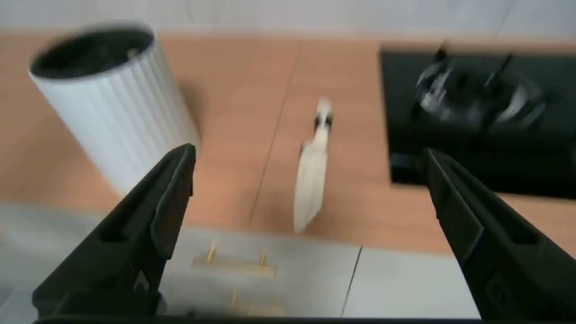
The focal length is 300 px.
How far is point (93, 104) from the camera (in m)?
0.31
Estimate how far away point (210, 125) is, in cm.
55.3
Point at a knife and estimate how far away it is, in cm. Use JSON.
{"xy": [310, 180], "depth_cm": 44.2}
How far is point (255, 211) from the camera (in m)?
0.42
